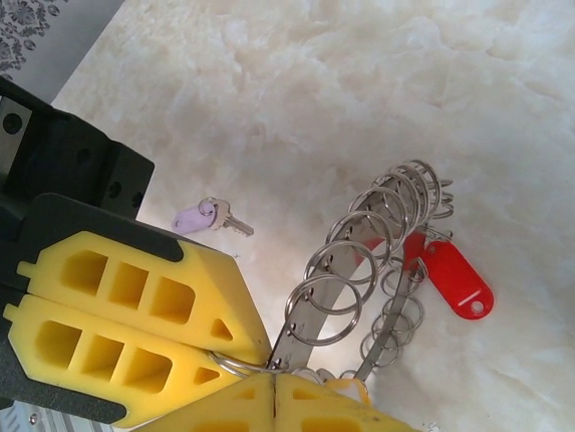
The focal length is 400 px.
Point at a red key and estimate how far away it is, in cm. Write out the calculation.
Position in the image: (453, 276)
Edges: (428, 245), (484, 315)
Span in pixels = sqrt((484 - 428)^2 + (315 - 245)^2) = 90 px
Actual span: about 4.7 cm
Depth = focal length * actual span / span in pixels = 400 * 4.7 / 90 = 20.9 cm
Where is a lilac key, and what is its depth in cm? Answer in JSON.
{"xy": [197, 218], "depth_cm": 34.0}
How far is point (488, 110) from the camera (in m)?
0.241
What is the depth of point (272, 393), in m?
0.079
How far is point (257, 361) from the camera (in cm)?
10.5
